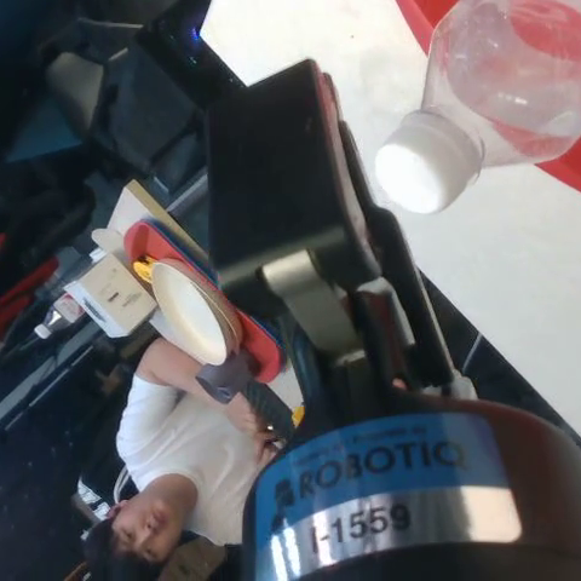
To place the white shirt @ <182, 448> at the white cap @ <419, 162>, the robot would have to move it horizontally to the right in the image.
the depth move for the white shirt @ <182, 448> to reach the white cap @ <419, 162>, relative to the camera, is closer
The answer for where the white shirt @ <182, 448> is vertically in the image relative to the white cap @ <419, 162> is down.
